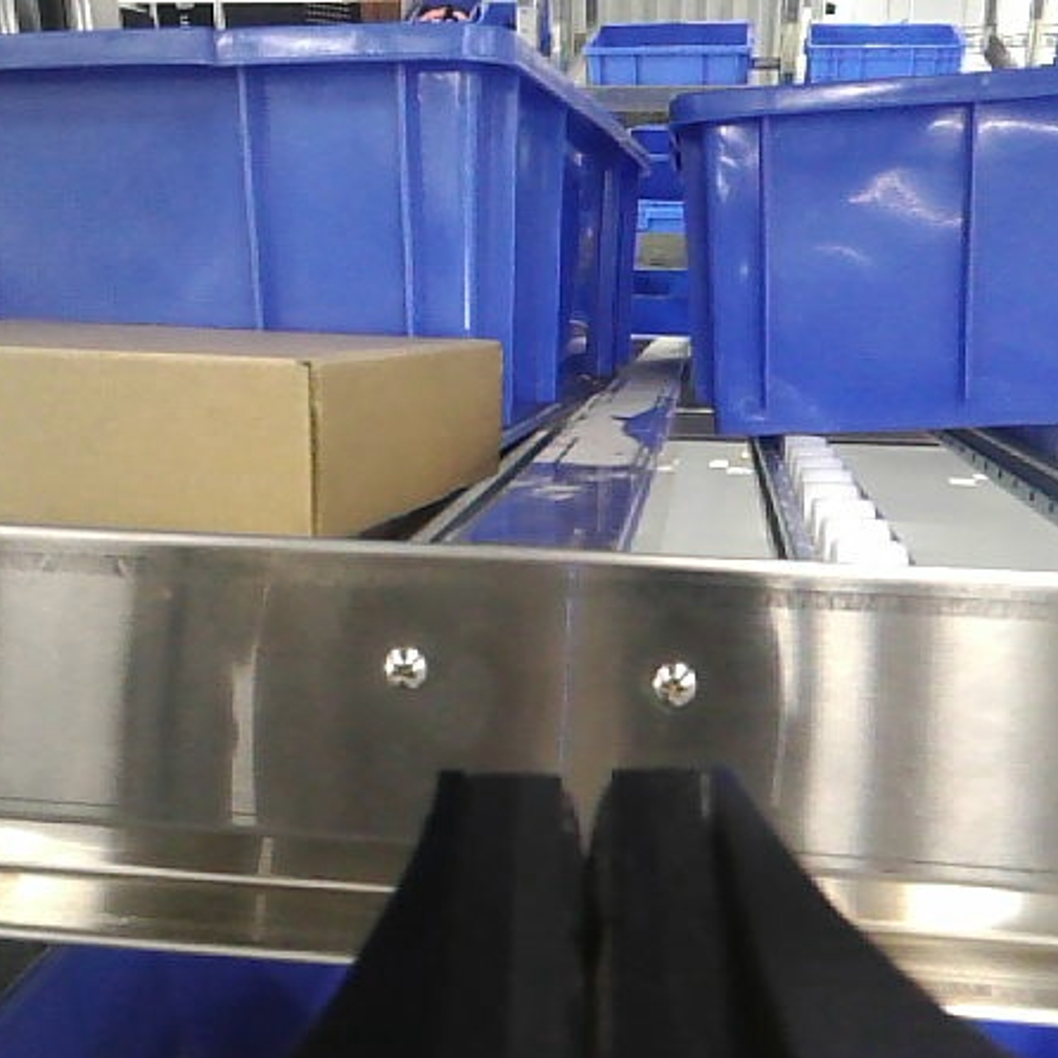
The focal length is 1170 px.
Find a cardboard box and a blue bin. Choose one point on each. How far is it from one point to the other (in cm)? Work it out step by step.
Cardboard box: pixel (48, 425), depth ~ 34.1 cm
Blue bin: pixel (1044, 243), depth ~ 58.7 cm
Offset across the image ~ 40.3 cm
Depth offset = 58.7 - 34.1 = 24.6 cm
Distance = sqrt(offset across the image**2 + depth offset**2) = sqrt(40.3**2 + 24.6**2) = 47.2 cm
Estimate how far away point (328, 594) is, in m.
0.250
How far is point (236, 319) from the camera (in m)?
0.501
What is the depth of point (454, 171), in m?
0.475
